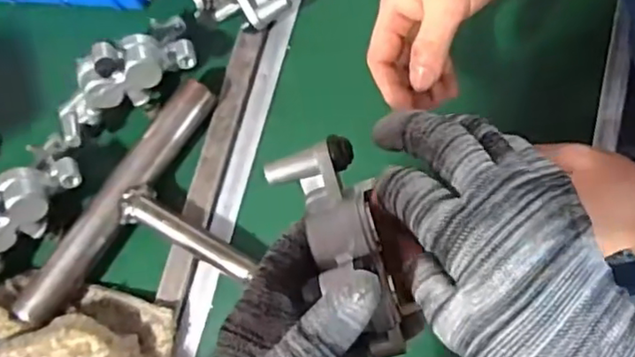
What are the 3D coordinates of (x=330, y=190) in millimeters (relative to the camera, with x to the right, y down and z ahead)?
(7, 6, 293)

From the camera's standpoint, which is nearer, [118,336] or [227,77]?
[118,336]

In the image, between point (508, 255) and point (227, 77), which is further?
point (227, 77)

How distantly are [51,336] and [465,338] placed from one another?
303mm

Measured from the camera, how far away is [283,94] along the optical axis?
49.5 cm

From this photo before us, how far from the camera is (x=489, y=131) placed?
266mm

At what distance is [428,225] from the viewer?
24.6cm

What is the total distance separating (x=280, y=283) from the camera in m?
0.287

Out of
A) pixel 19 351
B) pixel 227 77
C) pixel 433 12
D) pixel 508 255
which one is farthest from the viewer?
pixel 227 77

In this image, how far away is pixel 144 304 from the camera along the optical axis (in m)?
0.464

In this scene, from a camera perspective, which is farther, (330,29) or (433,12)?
(330,29)

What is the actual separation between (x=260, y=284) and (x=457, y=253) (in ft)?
0.320

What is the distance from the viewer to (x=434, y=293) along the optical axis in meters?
0.264

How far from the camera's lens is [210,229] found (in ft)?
1.553

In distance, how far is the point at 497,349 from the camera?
23.9cm

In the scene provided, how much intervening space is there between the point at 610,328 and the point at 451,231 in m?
0.074

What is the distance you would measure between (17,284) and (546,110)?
1.392 feet

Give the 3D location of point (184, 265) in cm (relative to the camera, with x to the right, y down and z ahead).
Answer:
(-9.7, 6.5, 47.2)

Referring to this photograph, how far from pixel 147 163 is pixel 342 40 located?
0.180 metres

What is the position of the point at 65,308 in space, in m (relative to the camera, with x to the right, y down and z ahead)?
(-0.179, 0.094, 0.464)

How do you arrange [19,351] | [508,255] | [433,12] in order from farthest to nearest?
[19,351] → [433,12] → [508,255]

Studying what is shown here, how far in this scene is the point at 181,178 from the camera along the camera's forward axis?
495 mm

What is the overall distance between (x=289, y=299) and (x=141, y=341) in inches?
8.24
